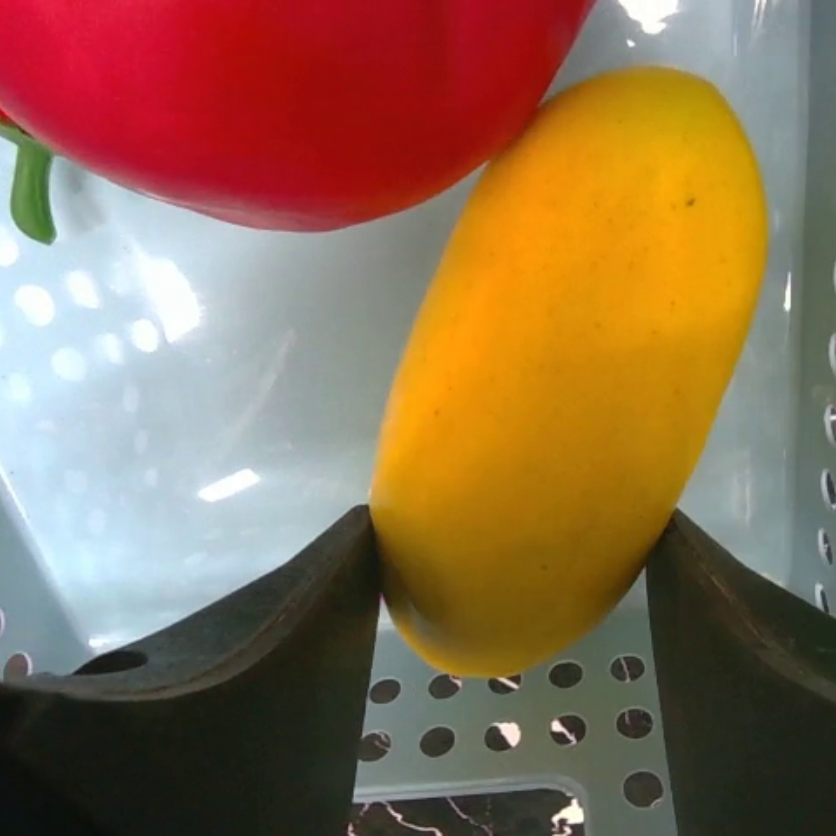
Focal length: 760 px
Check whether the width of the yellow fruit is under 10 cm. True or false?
True.
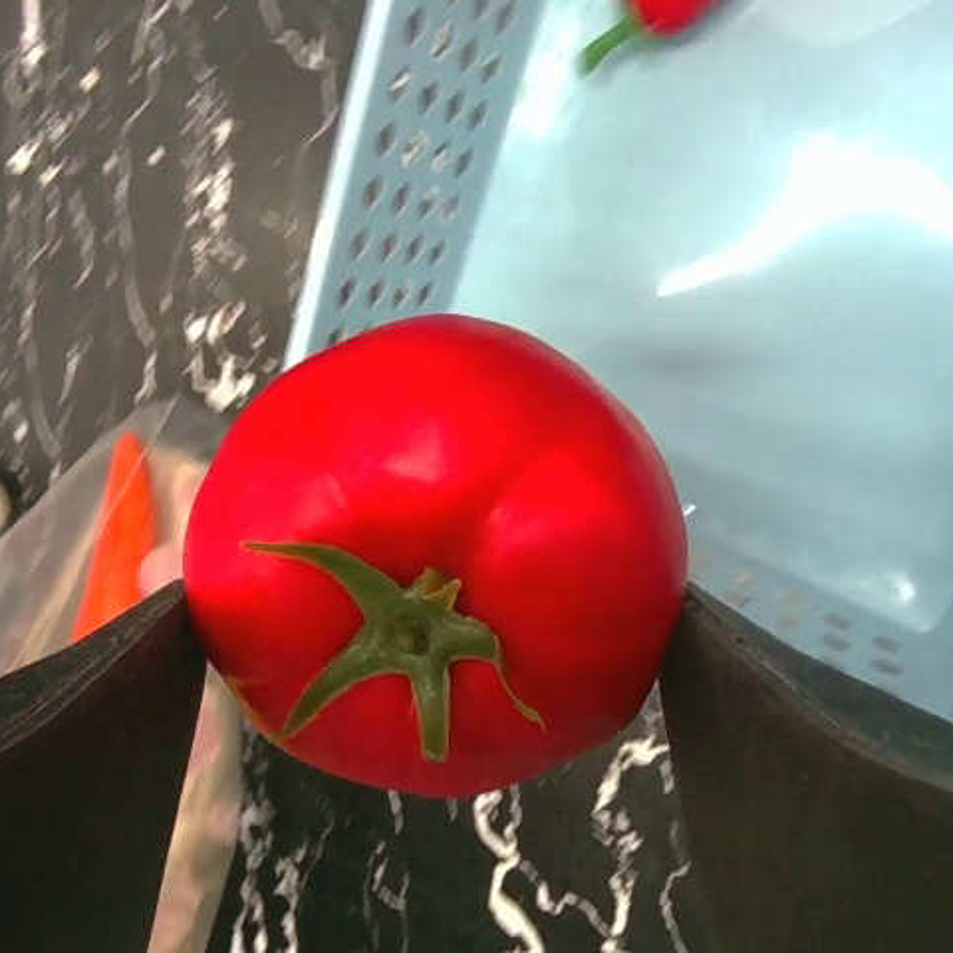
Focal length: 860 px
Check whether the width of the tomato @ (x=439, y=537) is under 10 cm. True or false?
True.
